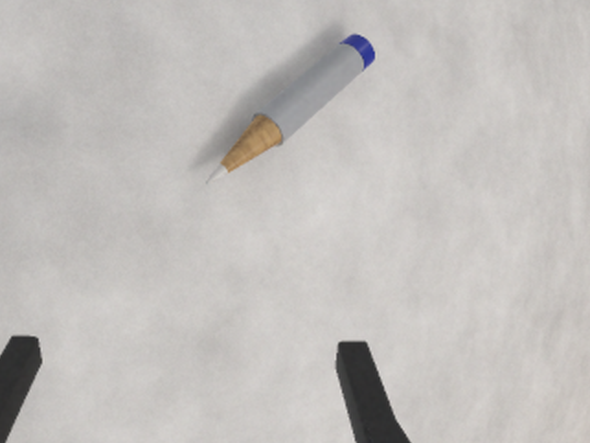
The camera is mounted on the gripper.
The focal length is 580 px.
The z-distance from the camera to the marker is 0.25 metres.
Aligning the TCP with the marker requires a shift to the right.
